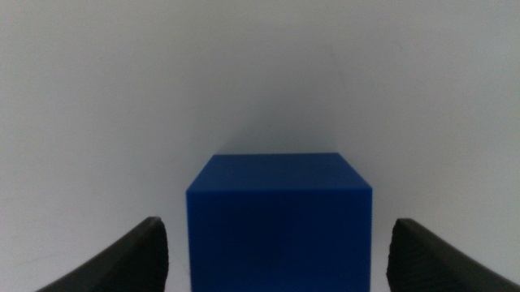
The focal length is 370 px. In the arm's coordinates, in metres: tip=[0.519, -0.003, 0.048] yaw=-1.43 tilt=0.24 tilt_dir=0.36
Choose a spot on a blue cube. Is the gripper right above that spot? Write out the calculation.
Blue cube: pixel (280, 205)
Going straight down, the gripper lands at: (280, 243)
Gap right in the picture ≈ -0.001 m
Gap up in the picture ≈ 0.014 m
Picture right, in the arm's axes = (cos(yaw), sin(yaw)) = (cos(-1.43), sin(-1.43)) = (0.140, -0.990)
Picture up, in the arm's axes = (-sin(yaw), cos(yaw)) = (0.990, 0.140)
Move = gap right · picture right + gap up · picture up = -0.001 · (0.140, -0.990) + 0.014 · (0.990, 0.140) = (0.014, 0.003) m
Goal = tip + move = (0.519, -0.003) + (0.014, 0.003) = (0.533, 0.000) m
Distance to move = √(0.014² + 0.003²) = 0.014 m
Lined up (within 0.02 m)? 0.014 < 0.02, so yes
